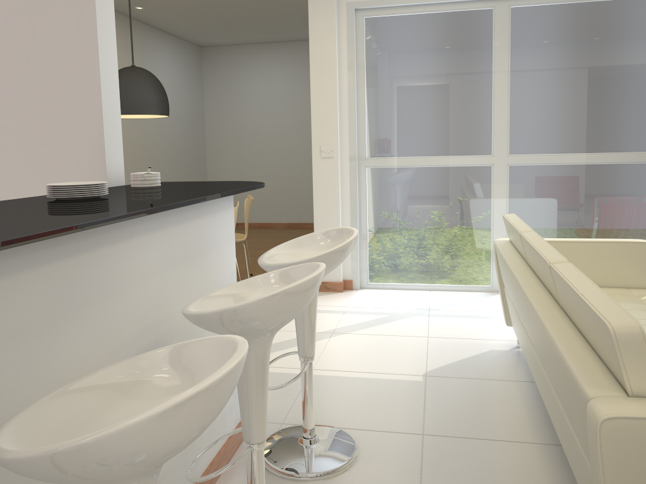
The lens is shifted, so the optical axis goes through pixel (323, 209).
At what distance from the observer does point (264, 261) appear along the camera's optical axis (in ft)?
7.82

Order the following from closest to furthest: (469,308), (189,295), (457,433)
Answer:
(189,295), (457,433), (469,308)

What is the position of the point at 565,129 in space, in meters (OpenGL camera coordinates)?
(2.15, 0.71, -4.95)

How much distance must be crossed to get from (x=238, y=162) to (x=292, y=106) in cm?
138

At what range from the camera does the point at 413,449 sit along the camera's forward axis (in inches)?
99.9

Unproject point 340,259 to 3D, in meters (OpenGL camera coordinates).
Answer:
(0.07, -0.21, -2.33)

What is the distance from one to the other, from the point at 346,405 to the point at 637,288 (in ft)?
6.63

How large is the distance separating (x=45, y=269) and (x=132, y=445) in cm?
67

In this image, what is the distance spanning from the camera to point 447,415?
285 cm

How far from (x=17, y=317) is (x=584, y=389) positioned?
54.8 inches

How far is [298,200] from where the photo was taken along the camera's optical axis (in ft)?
31.8

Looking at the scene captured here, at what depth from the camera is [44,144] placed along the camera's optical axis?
2.71 metres

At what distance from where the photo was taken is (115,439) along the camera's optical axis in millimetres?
796

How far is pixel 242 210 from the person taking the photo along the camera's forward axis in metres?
9.91

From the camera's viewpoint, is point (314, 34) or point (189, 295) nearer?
point (189, 295)

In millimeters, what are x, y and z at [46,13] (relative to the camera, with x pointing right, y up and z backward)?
(-1303, 922, -2630)

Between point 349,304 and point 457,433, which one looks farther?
point 349,304

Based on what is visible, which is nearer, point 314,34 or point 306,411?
point 306,411

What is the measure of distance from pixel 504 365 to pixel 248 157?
23.0 ft

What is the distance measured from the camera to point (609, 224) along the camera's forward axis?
4967 millimetres

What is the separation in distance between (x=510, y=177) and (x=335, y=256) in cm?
330

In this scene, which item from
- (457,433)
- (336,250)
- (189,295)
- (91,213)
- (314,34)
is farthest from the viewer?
(314,34)

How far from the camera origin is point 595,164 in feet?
16.2
